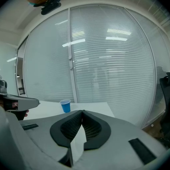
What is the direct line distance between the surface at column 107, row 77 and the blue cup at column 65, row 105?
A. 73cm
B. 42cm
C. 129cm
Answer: B. 42cm
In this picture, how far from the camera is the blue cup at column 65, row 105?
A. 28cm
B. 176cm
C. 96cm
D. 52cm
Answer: A. 28cm
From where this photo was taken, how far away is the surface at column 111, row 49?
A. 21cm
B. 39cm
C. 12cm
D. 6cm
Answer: B. 39cm
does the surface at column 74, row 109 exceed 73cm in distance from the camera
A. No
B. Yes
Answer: A. No
